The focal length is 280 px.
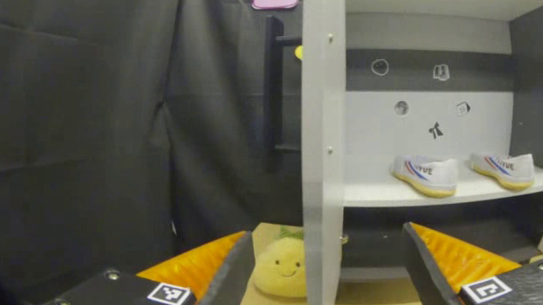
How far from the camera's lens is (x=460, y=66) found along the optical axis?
60.4 centimetres

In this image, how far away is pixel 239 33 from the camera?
104.3 cm

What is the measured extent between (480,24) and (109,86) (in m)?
1.233

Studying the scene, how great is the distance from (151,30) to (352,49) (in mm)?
813

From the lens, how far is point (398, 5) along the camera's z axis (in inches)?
21.66

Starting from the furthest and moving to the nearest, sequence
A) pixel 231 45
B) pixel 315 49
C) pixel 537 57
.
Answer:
pixel 231 45, pixel 537 57, pixel 315 49

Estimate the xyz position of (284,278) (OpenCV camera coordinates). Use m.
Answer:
(0.016, 0.393, 0.675)

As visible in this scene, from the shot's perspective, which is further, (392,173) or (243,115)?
(243,115)

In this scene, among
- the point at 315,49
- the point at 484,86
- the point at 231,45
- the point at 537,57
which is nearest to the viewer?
the point at 315,49

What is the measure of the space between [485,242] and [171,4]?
156.3 cm

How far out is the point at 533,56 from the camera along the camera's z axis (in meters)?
0.417

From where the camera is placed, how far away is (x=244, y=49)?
1051mm

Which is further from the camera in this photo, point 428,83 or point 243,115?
point 243,115

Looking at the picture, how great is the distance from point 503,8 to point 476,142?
1.483 feet

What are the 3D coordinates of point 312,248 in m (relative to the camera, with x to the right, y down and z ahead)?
(0.031, 0.096, 0.222)

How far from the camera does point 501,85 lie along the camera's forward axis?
570mm

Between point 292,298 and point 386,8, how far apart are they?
3.223ft

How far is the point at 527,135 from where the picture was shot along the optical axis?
50.6 centimetres

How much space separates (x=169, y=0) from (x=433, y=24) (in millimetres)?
1082

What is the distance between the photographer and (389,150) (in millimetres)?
739

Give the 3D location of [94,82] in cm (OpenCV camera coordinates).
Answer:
(-60.8, -21.7, 76.1)

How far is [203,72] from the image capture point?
3.567 feet

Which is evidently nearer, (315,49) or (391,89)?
(315,49)
